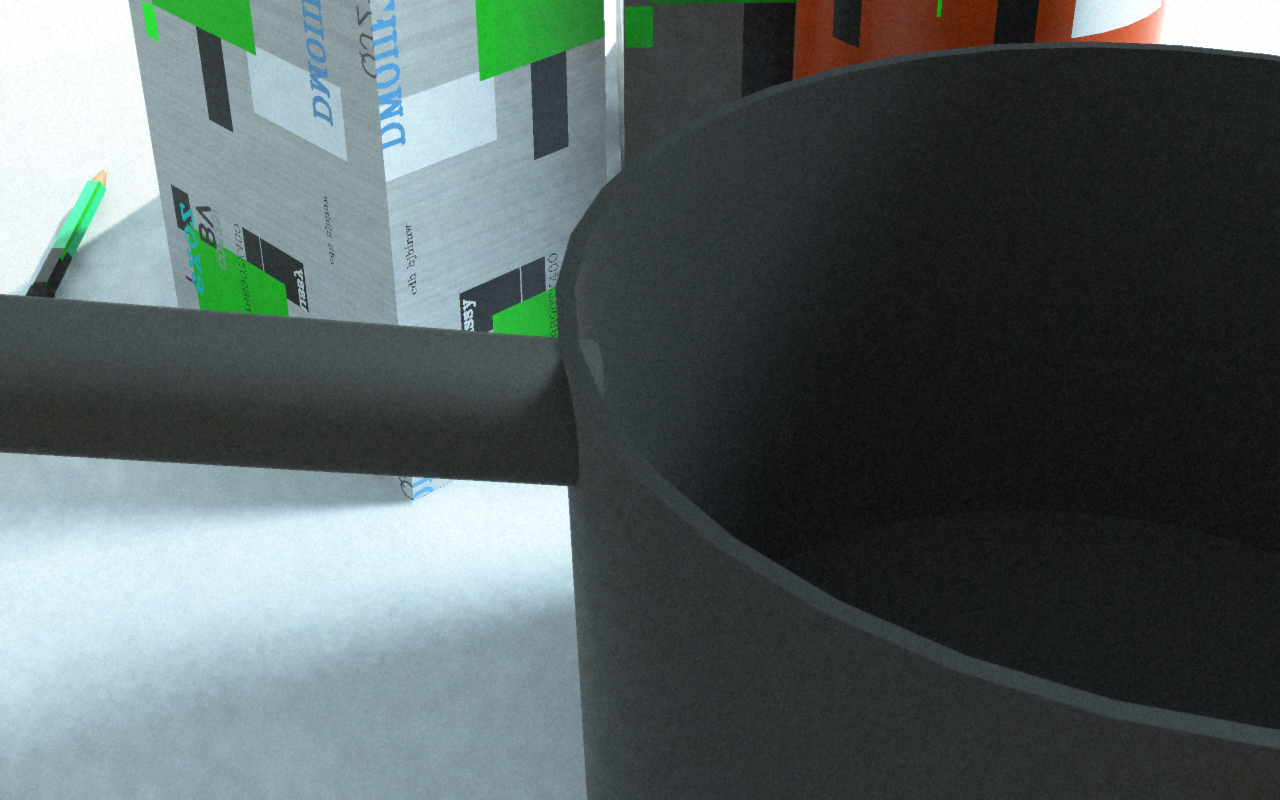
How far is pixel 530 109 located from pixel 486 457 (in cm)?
15.9

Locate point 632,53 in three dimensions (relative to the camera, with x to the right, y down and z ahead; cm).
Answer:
(-0.2, -9.5, 49.4)

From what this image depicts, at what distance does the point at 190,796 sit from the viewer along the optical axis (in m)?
0.345

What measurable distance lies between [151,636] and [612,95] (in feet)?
0.978

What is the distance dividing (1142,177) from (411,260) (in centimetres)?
15.5

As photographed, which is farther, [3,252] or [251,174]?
[3,252]

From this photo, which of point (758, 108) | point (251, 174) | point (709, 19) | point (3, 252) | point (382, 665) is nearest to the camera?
point (758, 108)

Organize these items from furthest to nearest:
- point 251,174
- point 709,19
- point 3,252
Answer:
point 3,252 → point 709,19 → point 251,174

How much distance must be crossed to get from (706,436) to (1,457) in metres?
0.186

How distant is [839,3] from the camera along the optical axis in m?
0.416

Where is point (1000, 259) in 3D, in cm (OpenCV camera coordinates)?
(7.6, -2.9, 38.0)

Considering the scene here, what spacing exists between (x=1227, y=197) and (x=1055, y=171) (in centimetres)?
3.5

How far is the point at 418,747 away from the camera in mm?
356

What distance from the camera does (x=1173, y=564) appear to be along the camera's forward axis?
398 millimetres

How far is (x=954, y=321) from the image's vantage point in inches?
15.20

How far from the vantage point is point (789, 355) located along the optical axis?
372 millimetres

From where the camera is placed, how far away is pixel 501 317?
419 mm

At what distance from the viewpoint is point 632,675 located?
0.259m

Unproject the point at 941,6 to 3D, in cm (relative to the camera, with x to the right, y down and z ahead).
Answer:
(6.6, -8.7, 39.9)

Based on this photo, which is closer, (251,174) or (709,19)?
(251,174)

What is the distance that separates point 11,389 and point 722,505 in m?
0.170

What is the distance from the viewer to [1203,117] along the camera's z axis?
36.0 centimetres
